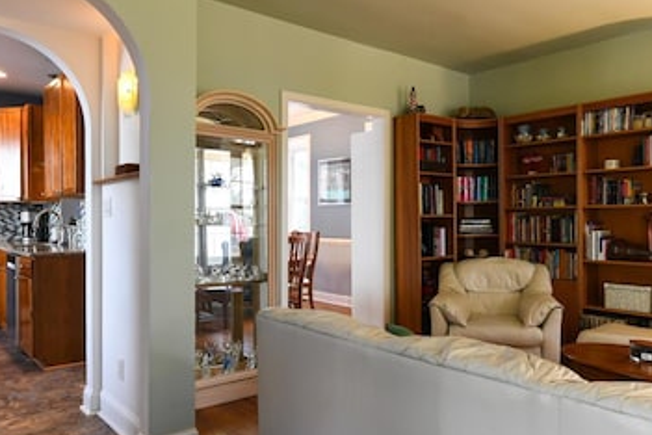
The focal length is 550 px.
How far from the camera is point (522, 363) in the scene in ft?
4.39

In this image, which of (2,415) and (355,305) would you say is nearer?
(2,415)

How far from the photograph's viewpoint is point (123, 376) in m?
3.07

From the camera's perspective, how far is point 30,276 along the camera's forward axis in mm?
4517

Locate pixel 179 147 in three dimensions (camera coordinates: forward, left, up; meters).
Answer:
(2.78, 0.71, 0.33)

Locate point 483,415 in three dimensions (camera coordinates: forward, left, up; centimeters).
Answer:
(135, -41, -51)

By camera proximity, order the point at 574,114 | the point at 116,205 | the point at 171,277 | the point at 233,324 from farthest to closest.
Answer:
the point at 574,114
the point at 233,324
the point at 116,205
the point at 171,277

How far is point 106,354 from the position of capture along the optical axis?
3286 millimetres

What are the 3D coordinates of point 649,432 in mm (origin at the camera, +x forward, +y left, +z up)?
(1035, -651, -432)

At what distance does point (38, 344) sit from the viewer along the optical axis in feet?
14.7

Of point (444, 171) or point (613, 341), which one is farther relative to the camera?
point (444, 171)

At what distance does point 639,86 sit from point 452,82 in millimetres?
1740

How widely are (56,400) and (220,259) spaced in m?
1.39

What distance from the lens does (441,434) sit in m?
1.47

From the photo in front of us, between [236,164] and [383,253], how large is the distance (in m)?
1.70

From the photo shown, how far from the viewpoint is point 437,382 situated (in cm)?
148

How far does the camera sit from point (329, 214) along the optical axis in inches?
300

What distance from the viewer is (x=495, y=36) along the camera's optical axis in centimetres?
452

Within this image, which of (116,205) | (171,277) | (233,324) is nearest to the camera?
(171,277)

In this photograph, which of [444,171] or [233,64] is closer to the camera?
[233,64]

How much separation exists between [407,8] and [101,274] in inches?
107

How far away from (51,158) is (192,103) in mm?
2866

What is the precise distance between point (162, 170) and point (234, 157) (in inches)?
48.8
